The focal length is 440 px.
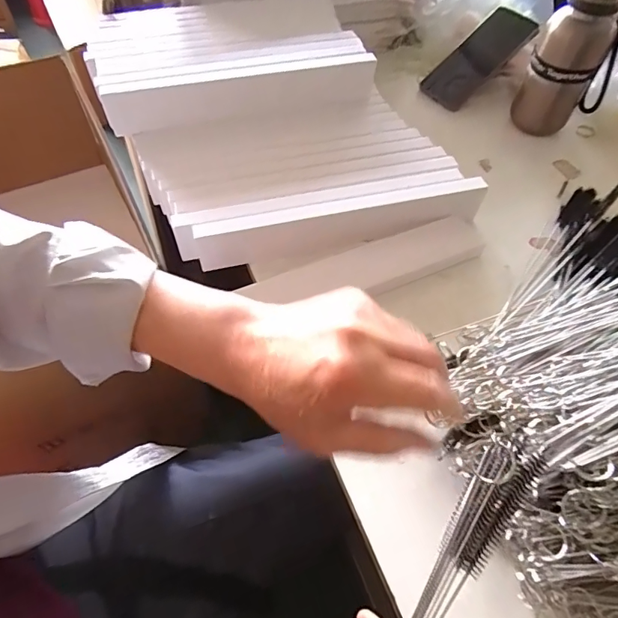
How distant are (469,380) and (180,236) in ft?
0.965

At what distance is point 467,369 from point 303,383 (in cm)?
19.2

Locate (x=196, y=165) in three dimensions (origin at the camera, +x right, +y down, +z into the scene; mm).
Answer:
(-125, -159, 481)

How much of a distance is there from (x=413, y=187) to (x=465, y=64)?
284 millimetres

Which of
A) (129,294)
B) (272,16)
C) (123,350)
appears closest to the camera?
(129,294)

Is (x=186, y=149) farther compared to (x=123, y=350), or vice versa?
(x=186, y=149)

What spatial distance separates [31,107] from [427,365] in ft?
3.172

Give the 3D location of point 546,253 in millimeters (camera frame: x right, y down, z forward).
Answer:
(250, -59, 468)

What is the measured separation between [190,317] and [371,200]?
25.6cm

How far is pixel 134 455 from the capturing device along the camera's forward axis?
0.442 metres

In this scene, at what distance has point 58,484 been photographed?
324mm

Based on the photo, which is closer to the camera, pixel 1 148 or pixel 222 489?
pixel 222 489

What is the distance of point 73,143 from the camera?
0.941 meters

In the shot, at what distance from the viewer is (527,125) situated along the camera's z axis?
587mm

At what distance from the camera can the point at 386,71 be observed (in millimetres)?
652

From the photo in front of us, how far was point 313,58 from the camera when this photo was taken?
1.640 ft

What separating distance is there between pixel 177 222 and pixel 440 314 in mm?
275

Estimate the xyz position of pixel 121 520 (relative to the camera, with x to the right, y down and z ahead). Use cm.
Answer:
(-17.3, 19.3, 40.7)

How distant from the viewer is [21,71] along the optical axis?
80.6cm

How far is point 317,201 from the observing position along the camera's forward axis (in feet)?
1.467

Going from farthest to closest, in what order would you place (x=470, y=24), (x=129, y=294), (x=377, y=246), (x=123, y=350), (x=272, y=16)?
(x=470, y=24) > (x=272, y=16) > (x=377, y=246) > (x=123, y=350) > (x=129, y=294)

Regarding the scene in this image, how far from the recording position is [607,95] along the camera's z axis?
56.3cm

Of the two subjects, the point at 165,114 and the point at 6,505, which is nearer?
the point at 6,505
